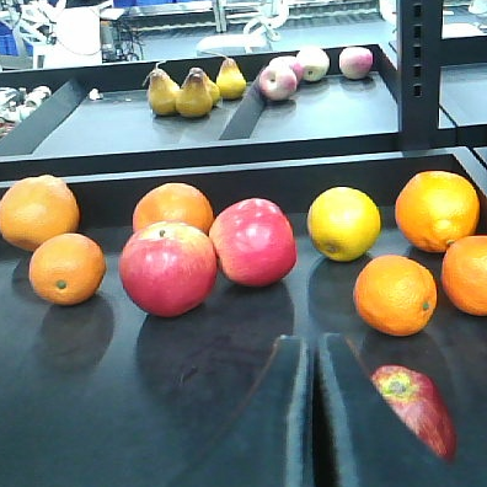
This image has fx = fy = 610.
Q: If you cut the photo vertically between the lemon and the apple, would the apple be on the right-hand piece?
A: no
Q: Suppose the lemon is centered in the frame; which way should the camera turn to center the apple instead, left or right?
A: left
